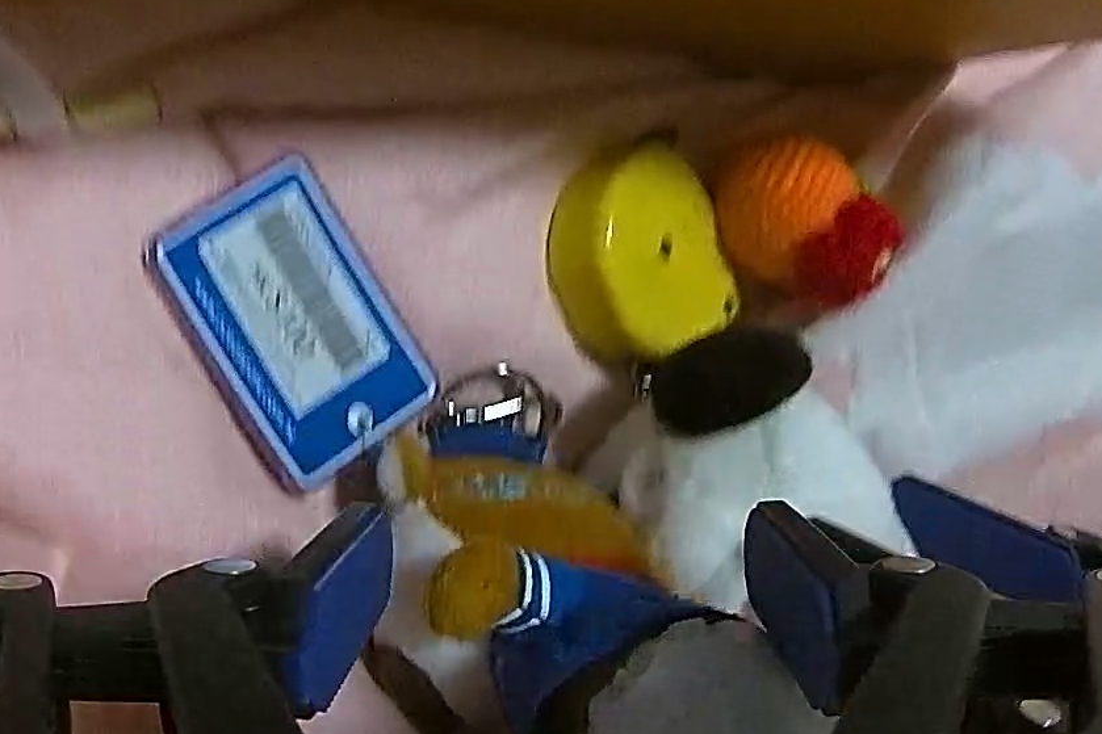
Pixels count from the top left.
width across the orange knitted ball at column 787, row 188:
0.031 m.
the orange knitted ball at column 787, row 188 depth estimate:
0.246 m.
